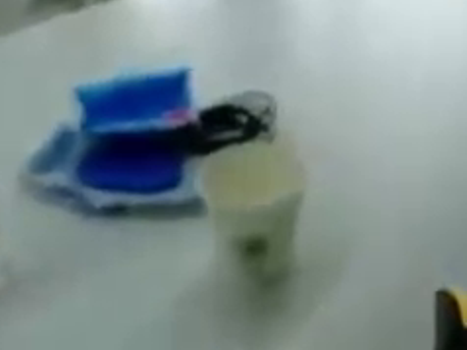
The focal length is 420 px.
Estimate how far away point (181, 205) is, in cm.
36.4
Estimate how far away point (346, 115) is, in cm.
46.5
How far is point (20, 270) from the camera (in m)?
0.311
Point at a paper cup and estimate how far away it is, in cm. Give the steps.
Location: (248, 181)
Opposite edges: (251, 142), (251, 280)
Apparent size = 280 - 142 = 138 px
Actual size ≈ 9.7 cm
Depth = focal length × actual size / apparent size = 420 × 9.7 / 138 = 29.5 cm
